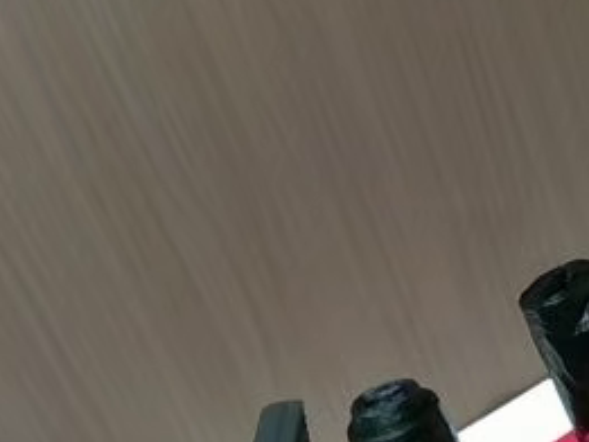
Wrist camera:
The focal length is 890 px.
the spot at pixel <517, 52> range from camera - 0.568 m
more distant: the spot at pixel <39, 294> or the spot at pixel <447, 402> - The spot at pixel <447, 402>
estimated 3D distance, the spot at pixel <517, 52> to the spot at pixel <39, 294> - 0.323 m
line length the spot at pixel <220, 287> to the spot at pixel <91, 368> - 0.082 m
